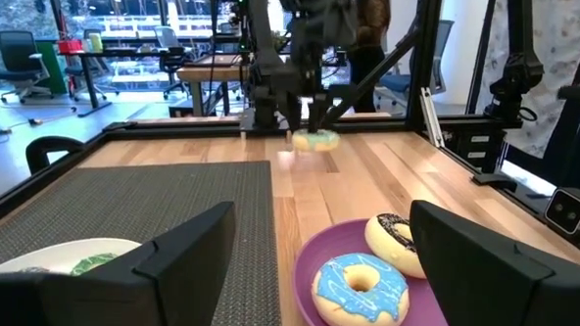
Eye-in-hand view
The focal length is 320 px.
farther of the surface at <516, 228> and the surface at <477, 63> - the surface at <477, 63>
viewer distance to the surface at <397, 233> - 30.7 centimeters
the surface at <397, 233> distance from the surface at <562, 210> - 24.0 centimeters
